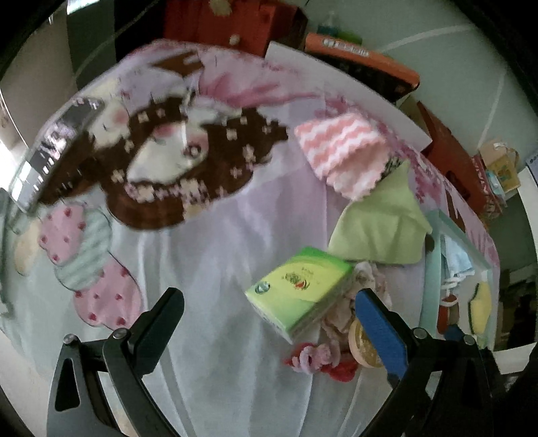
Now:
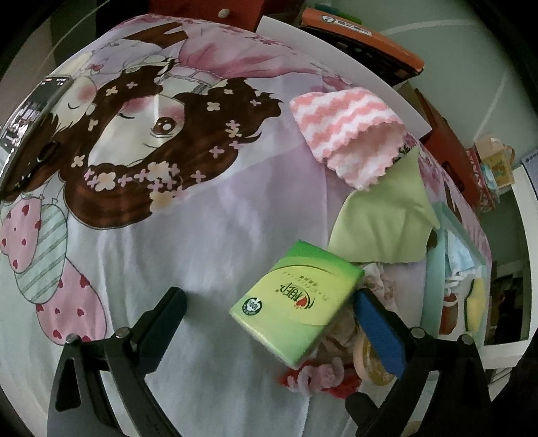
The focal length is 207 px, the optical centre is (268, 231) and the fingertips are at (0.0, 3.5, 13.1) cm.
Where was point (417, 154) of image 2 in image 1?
[408, 167]
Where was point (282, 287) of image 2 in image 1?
[286, 275]
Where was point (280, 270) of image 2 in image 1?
[287, 265]
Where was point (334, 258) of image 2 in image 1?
[331, 257]
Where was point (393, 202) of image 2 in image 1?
[387, 211]
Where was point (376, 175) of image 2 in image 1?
[368, 188]
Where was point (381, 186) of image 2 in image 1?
[374, 197]
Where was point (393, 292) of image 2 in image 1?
[386, 287]
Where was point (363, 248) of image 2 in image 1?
[357, 249]
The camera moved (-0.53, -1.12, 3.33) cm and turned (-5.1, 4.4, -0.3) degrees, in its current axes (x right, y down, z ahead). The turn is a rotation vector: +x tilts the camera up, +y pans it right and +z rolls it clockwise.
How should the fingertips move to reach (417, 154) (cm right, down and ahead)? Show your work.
In image 1: (408, 167)
Lens distortion: too large to triangulate
Depth ~ 14.9 cm
Right of the camera ~ 14.2 cm
Down from the camera ~ -7.3 cm
From the fingertips = (right, down, depth) - fingertips = (14.2, -7.3, 14.9) - (0.0, 3.5, 13.1) = (14.2, -10.8, 1.8) cm
Between the fingers? no
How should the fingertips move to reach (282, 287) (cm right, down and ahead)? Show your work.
In image 1: (286, 275)
Lens distortion: small
With the camera's turn undone = (286, 275) rotated by (5.1, -4.4, 0.3) degrees = (270, 256)
Shift in y = 256 - 287 = -31 px
Pixels from centre = 256 - 231 = 25 px
Depth = (focal length * move down - pixels from centre * move ahead) / shift = (207 * (-1.12) - 25 * 3.33) / (-31) = (-231.84 - 83.25) / (-31) = -315.09 / (-31) = 10.2 cm
Right of the camera = (x - centre x) * depth / focal length = (282 - 268) * 10.2 / 207 = 0.7 cm
Down from the camera = (y - centre y) * depth / focal length = (287 - 231) * 10.2 / 207 = 2.8 cm
From the fingertips = (right, down, depth) - fingertips = (0.7, 2.8, 10.2) - (0.0, 3.5, 13.1) = (0.7, -0.7, -2.9) cm
Between the fingers? maybe
